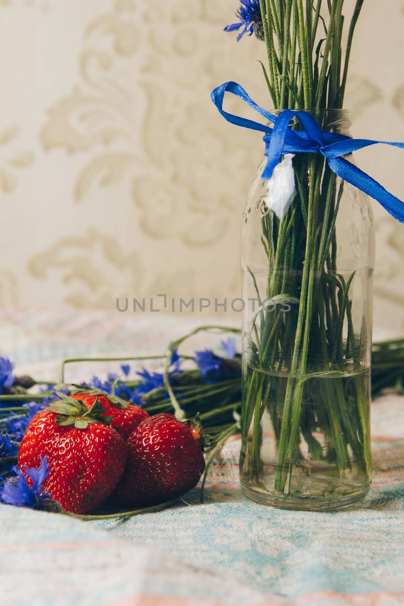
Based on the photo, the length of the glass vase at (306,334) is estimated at 16.8 cm.
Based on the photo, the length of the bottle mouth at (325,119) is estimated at 3.4 cm.
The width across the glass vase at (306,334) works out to 5.4 cm.
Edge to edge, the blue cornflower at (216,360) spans 2.5 cm.
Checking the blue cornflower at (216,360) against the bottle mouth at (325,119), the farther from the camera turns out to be the blue cornflower.
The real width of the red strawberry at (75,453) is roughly 4.4 cm.
